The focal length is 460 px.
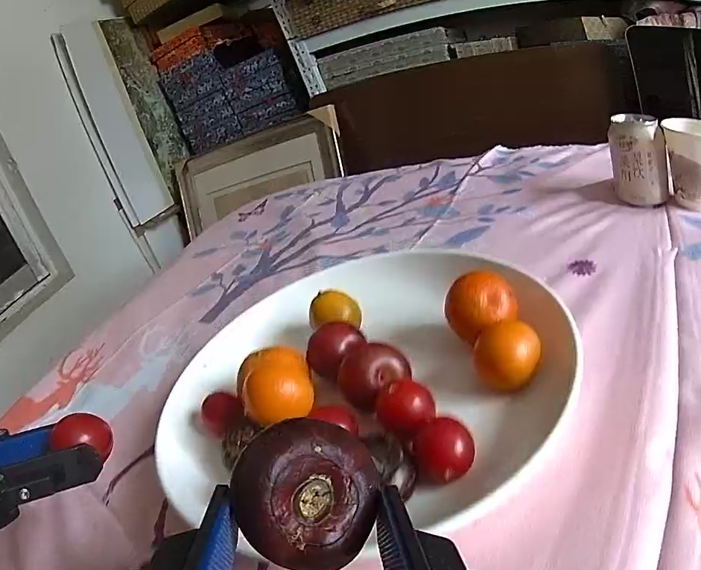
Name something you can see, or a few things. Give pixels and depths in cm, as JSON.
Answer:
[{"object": "dark purple fruit", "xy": [305, 505], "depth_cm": 10.5}]

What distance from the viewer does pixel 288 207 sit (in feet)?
2.393

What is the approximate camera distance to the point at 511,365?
0.227m

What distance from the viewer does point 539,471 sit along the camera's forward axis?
19.4 centimetres

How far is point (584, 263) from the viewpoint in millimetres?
346

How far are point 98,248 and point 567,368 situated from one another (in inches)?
59.86

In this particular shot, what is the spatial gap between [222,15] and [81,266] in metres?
1.054

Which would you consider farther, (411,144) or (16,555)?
(411,144)

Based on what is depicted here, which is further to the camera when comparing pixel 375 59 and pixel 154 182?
pixel 154 182

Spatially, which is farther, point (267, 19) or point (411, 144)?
point (267, 19)

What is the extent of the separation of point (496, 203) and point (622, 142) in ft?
0.545

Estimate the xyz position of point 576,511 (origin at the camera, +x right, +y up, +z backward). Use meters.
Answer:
(0.103, -0.094, -0.167)

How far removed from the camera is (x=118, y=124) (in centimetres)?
144.0

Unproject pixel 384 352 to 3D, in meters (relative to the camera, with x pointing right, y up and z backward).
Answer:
(0.019, -0.036, -0.247)

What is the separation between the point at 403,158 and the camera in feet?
4.292

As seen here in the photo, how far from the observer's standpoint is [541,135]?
1106 millimetres

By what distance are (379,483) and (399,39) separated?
1.353 meters

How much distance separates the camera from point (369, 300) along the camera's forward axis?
35.4 centimetres
